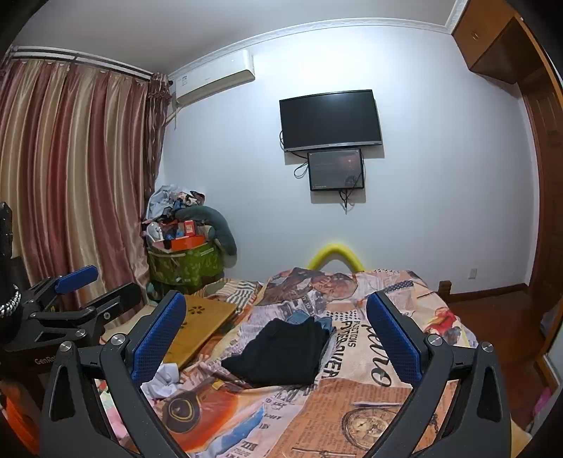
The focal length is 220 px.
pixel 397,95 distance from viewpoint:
47.6 inches
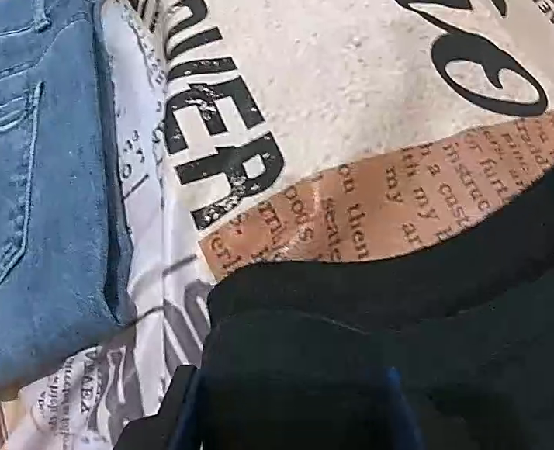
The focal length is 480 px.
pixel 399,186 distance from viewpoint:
7.2 inches
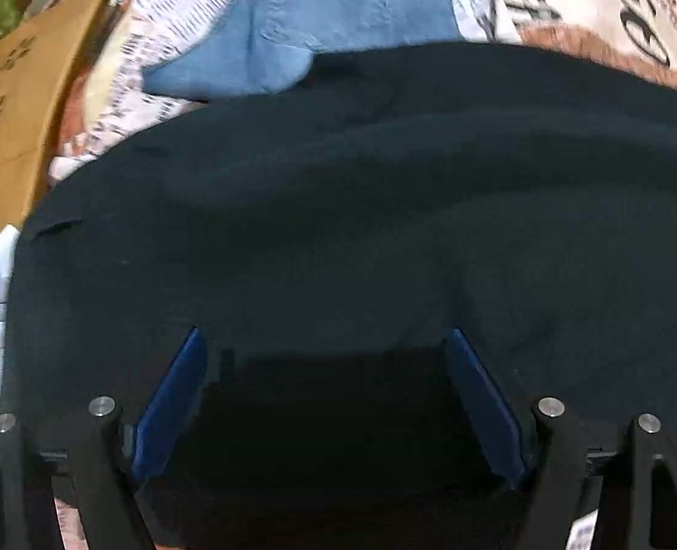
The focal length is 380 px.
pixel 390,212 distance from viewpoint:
5.7 inches
